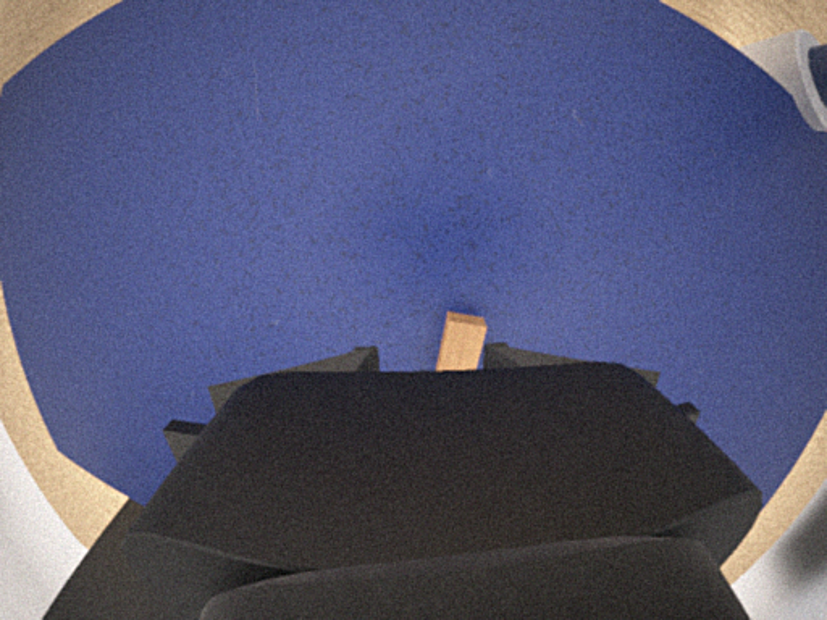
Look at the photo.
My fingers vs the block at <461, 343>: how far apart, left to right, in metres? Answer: right: 0.018
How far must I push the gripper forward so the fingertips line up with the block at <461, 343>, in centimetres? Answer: 5.0
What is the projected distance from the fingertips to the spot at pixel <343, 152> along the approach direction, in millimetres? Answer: 64
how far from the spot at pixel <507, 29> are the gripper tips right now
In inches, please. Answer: 6.5
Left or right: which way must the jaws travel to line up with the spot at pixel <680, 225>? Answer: right
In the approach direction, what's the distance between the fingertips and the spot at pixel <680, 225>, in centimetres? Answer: 5.4
